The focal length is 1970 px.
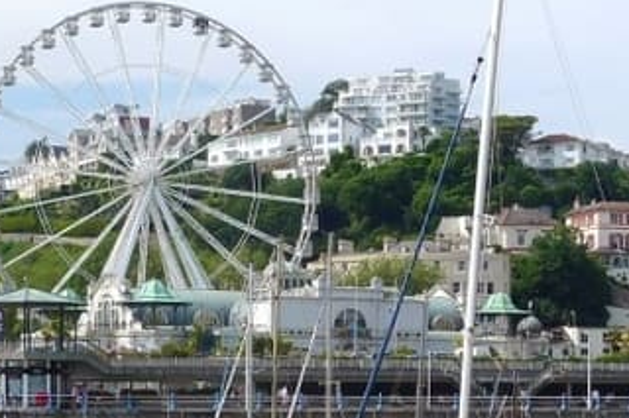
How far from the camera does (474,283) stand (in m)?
31.8

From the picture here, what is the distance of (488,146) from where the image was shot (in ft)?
105

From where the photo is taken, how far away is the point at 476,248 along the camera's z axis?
3166cm

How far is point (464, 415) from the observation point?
3100cm

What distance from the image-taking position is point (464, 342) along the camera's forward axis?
106 ft
